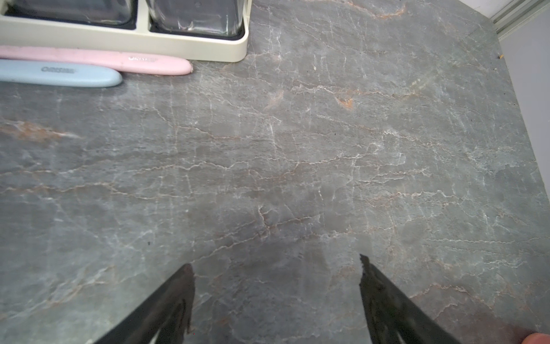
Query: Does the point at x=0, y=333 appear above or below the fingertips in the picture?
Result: The point at x=0, y=333 appears below the fingertips in the picture.
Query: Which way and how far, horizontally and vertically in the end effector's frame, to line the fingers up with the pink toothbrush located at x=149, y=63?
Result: The gripper should go 9.7 centimetres to the left and 8.8 centimetres up.
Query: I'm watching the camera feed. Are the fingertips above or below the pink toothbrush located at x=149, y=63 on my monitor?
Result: In the shot, the fingertips are below the pink toothbrush located at x=149, y=63.
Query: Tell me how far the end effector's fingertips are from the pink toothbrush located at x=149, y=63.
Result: 16.5 centimetres in a straight line.
